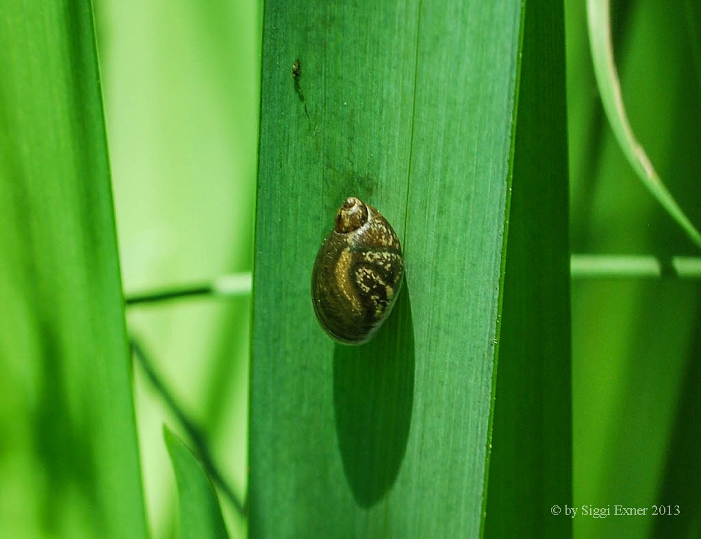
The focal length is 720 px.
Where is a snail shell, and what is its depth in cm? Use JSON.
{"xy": [356, 273], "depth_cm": 5.7}
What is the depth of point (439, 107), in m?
0.05
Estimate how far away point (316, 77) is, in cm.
4.9
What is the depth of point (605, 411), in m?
0.07
